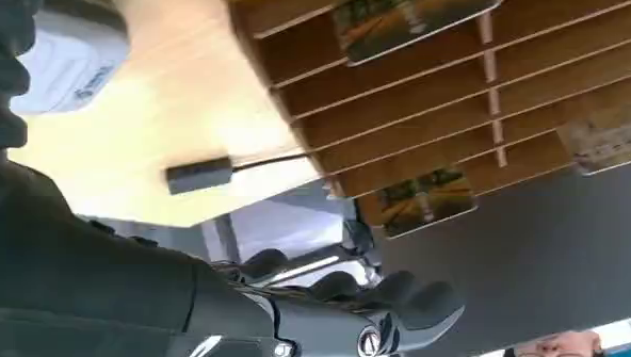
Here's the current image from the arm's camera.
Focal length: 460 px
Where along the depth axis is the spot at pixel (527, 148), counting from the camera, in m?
About 0.269 meters.
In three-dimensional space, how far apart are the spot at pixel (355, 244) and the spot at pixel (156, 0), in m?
About 1.836 meters.
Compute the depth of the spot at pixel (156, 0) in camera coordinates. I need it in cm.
About 27.0 centimeters.
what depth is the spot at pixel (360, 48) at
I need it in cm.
About 15.8 centimeters.
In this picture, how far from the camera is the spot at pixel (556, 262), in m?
About 0.356 meters.
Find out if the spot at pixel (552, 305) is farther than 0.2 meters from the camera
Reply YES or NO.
YES.
